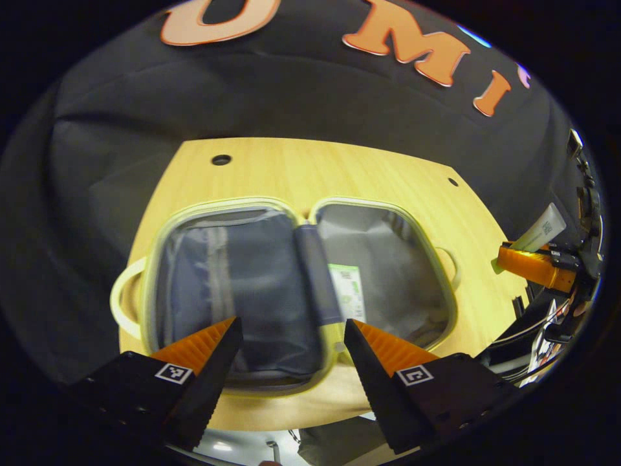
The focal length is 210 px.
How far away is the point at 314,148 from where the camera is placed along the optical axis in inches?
23.86

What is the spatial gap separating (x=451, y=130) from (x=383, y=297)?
0.722 m

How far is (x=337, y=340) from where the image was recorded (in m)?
0.212

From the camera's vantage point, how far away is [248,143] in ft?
1.814

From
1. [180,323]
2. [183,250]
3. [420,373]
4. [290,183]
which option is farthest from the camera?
[290,183]

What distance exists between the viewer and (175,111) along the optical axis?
376mm

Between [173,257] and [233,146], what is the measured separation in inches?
16.84

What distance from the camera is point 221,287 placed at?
253mm

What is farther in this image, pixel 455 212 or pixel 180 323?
pixel 455 212

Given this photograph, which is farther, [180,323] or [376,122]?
[376,122]

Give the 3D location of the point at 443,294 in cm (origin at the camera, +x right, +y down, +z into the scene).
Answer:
(21.3, 10.7, 26.6)

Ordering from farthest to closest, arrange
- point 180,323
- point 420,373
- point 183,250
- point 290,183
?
1. point 290,183
2. point 183,250
3. point 180,323
4. point 420,373

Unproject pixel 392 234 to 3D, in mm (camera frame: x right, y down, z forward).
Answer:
(168, 3, 398)

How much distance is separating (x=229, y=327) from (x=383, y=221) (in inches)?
14.05

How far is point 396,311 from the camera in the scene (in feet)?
1.014

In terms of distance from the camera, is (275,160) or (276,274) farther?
(275,160)

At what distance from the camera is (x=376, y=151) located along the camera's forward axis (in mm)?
701

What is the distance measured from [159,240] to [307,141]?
1.860 feet

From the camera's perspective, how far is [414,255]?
34.8cm

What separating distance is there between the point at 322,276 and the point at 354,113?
1.799 ft

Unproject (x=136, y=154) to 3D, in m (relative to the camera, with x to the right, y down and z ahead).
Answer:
(-0.524, -0.282, 0.422)

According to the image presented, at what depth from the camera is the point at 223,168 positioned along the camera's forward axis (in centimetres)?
45.7

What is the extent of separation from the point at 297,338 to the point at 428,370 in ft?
0.650
